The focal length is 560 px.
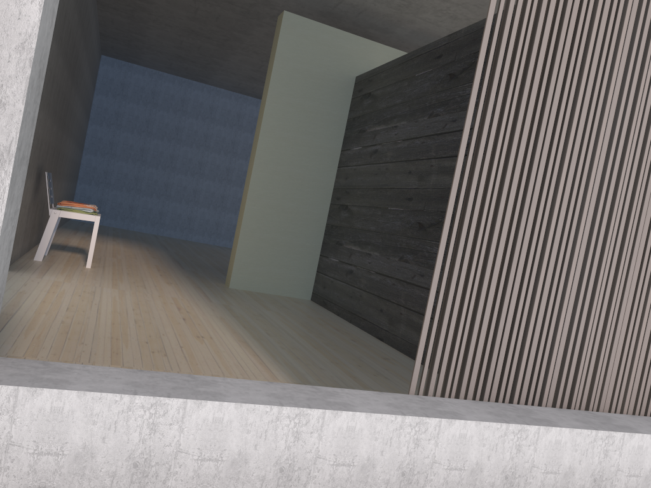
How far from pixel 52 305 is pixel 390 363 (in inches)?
74.3

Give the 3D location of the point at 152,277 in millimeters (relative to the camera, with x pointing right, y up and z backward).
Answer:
(-1444, -285, -4717)

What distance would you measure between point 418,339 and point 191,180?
7.32m

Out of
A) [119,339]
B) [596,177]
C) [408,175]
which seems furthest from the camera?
[408,175]

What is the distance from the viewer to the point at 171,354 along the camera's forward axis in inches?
99.7

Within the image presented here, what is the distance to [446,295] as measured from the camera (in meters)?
1.73

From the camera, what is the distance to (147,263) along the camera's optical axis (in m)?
5.62

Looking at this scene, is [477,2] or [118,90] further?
[118,90]

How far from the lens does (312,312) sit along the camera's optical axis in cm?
461

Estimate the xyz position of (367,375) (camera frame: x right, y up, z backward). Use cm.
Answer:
(21, -67, -287)

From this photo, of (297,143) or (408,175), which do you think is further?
(297,143)

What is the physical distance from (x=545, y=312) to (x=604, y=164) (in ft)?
1.77

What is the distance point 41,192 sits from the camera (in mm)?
4911

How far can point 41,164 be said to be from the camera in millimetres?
4566

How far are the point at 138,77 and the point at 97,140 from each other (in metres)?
1.26

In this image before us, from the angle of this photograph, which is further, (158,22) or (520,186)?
(158,22)

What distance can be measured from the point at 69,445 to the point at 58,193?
19.7 ft

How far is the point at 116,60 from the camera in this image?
9.37 m

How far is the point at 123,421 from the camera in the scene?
1.20 m

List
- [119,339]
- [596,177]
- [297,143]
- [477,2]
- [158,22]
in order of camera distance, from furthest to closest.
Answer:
1. [158,22]
2. [297,143]
3. [477,2]
4. [119,339]
5. [596,177]

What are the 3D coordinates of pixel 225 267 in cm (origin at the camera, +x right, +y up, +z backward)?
(-119, -28, -670)

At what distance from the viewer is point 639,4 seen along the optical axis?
74.0 inches

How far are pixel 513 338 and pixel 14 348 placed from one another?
1.84m
